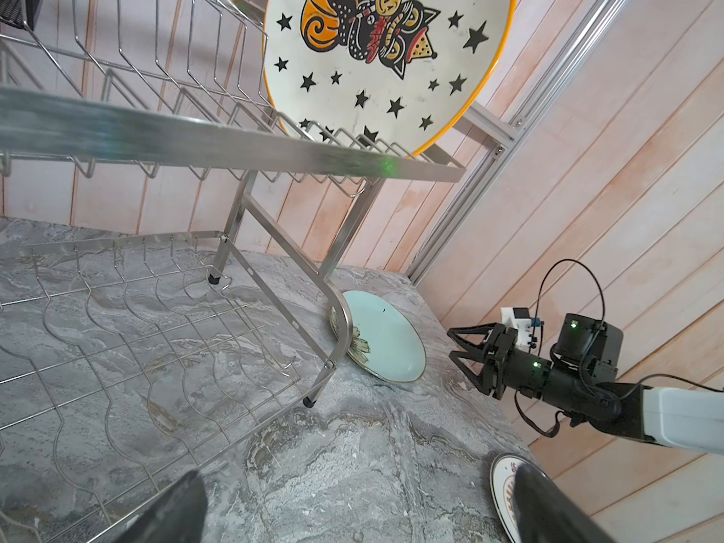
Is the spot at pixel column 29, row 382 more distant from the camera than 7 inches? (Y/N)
Y.
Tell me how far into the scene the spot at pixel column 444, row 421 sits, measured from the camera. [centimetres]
54.6 centimetres.
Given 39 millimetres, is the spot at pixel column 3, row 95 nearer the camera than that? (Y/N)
N.
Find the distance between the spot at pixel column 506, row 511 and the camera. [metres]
0.465 metres.
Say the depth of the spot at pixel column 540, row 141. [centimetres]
70.0 centimetres.
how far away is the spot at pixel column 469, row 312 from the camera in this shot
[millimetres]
777 millimetres.
